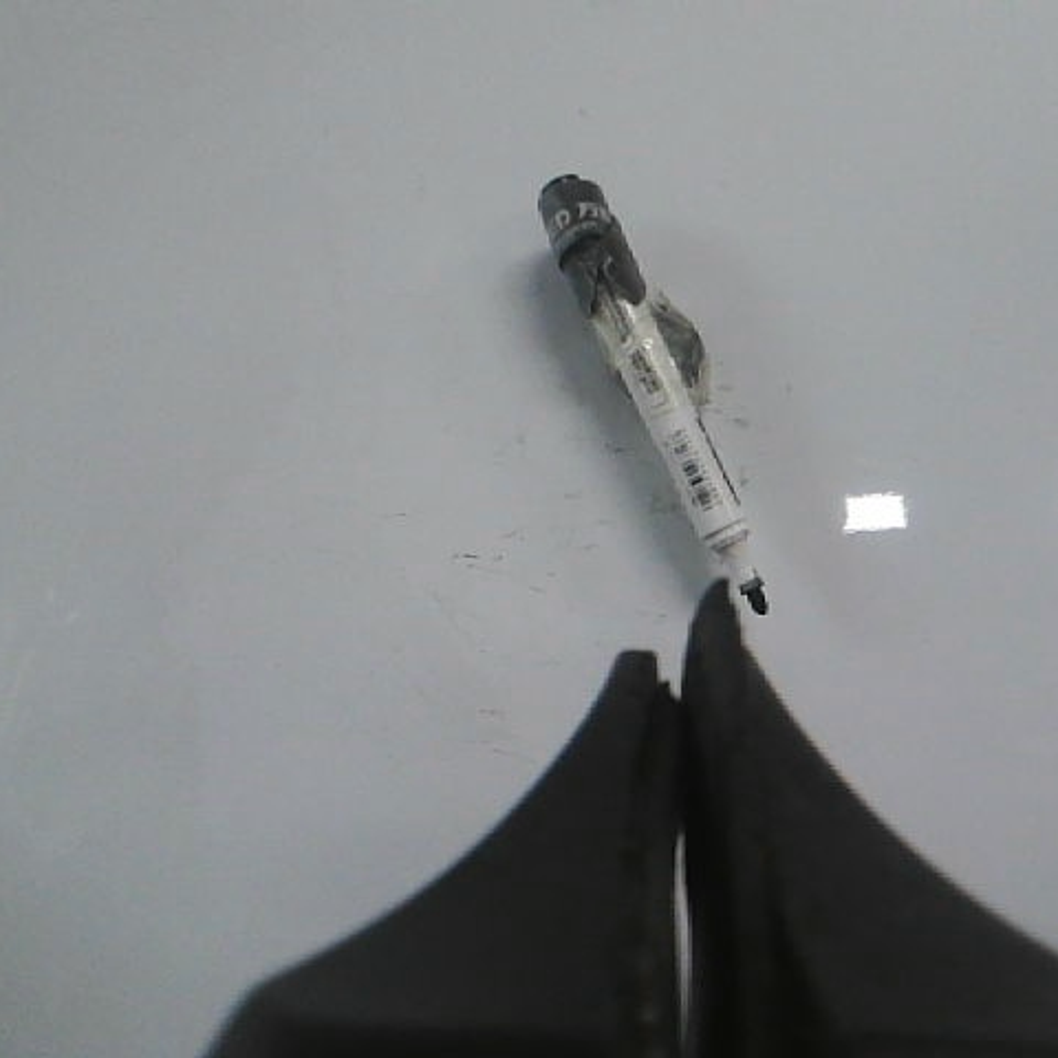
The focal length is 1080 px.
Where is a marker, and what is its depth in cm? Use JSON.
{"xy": [651, 342], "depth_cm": 30.8}
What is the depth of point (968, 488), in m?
0.322
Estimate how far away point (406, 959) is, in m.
0.062
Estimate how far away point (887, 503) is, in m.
0.322
